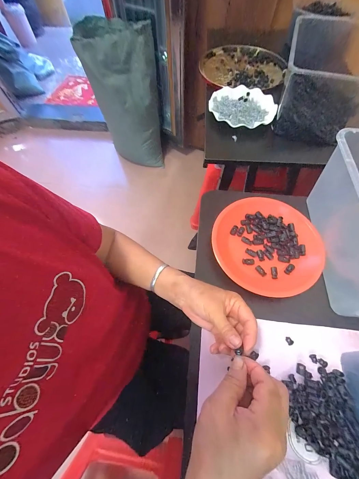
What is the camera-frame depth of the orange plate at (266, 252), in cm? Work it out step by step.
Edge pixels: (212, 247), (324, 247)
Physical size across the line of sight ≈ 21.2 cm
Apparent size = 324 - 212 = 112 px
Focal length ≈ 190 px
Distance from the camera = focal length × physical size / apparent size = 190 × 21.2 / 112 = 36.0 cm
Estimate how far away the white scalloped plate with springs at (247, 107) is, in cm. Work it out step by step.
Edge pixels: (208, 103), (277, 109)
Physical size across the line of sight ≈ 20.1 cm
Apparent size = √((277 - 208)² + (109 - 103)²) = 69 px
Distance from the camera = focal length × physical size / apparent size = 190 × 20.1 / 69 = 55.3 cm
